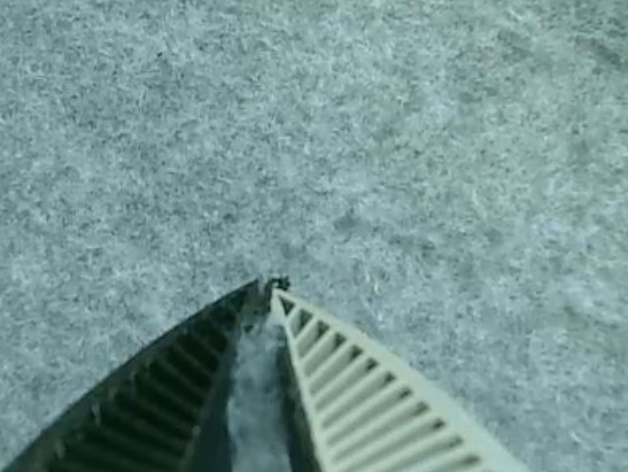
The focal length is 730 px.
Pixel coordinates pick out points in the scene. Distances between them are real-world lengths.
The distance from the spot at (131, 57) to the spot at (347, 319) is eight centimetres.
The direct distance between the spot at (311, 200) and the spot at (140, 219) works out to four centimetres.
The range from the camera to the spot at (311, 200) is seventeen centimetres.
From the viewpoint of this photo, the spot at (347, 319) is sixteen centimetres away.
